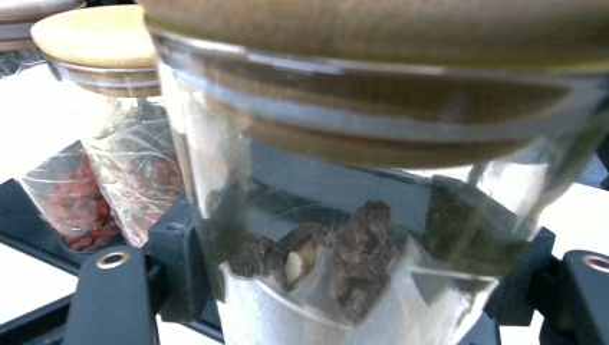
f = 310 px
distance camera the point at 533,260
(in meters)
about 0.071 metres

distance camera the point at 48,74
(in meters)
about 0.145 metres

distance camera the point at 78,111
(in meters)
about 0.118 metres

